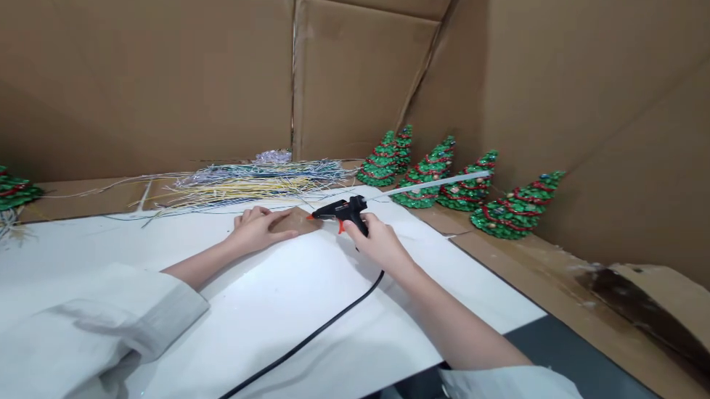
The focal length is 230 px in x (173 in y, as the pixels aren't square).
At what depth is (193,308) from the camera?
23.0 cm

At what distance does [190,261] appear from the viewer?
0.258 metres

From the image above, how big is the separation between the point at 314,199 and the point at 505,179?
0.425m

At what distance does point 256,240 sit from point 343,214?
0.462 ft

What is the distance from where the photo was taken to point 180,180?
1.481ft

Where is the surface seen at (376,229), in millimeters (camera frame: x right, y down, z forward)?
(26, 53, 309)

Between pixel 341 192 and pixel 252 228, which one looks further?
pixel 341 192

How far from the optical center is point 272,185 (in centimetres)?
49.2

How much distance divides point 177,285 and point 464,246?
1.468ft

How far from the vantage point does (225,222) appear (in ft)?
1.269

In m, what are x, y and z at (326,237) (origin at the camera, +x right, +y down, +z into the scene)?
(-0.052, 0.089, 0.399)

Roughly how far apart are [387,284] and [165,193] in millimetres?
482

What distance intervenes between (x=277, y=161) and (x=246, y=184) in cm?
18.8

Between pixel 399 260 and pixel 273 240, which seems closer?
pixel 399 260

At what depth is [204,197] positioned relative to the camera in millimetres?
424

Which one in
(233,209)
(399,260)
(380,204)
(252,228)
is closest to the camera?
(399,260)

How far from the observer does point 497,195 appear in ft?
1.892

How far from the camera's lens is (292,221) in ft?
1.362

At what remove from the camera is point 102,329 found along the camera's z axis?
0.162 meters

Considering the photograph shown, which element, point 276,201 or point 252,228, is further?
point 276,201

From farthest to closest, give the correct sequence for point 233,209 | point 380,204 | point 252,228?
1. point 380,204
2. point 233,209
3. point 252,228

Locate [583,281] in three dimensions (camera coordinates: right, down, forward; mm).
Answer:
(346, 169, 414)

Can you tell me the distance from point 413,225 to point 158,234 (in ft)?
1.508
